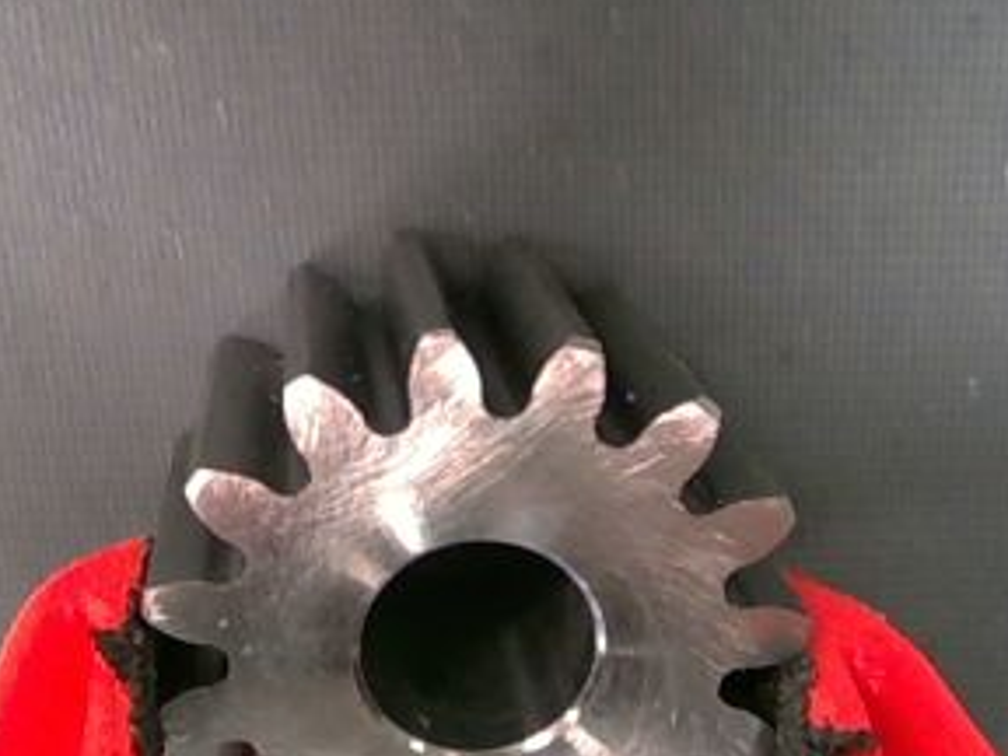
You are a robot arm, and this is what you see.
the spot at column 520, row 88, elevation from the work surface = 0.0 cm.
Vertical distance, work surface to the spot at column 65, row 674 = 2.6 cm.
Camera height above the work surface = 9.8 cm.
